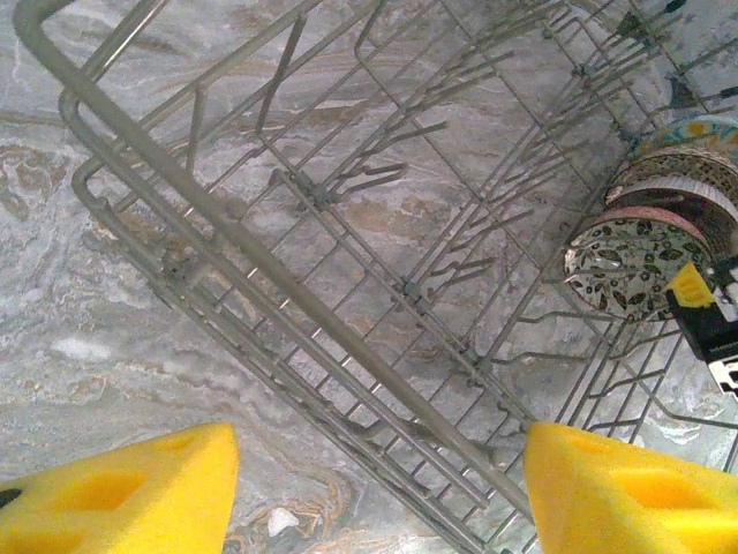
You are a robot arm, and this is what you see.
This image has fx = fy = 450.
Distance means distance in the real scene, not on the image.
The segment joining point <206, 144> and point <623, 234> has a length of 36 cm.
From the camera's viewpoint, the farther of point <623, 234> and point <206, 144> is point <623, 234>.
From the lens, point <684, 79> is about 45 cm away.
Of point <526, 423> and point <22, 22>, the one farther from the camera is point <526, 423>.
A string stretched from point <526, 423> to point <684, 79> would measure 38 cm.
